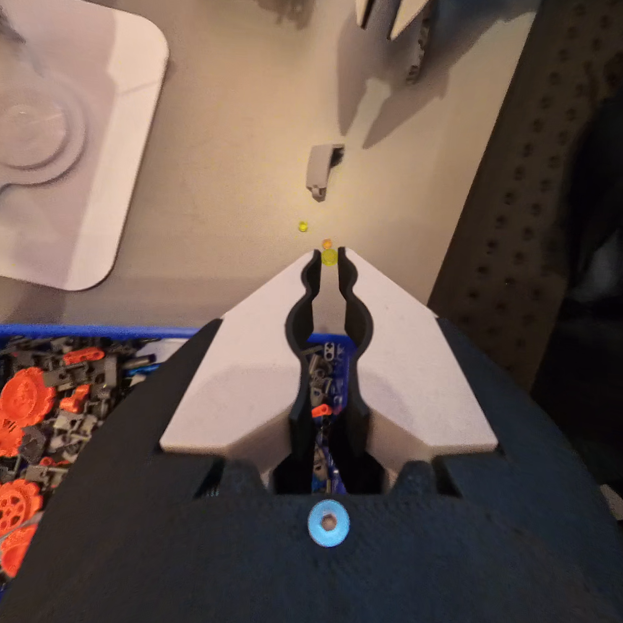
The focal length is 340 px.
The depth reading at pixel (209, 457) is 0.065 meters.
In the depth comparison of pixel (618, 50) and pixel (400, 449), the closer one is pixel (400, 449).
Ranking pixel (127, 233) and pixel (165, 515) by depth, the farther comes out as pixel (127, 233).
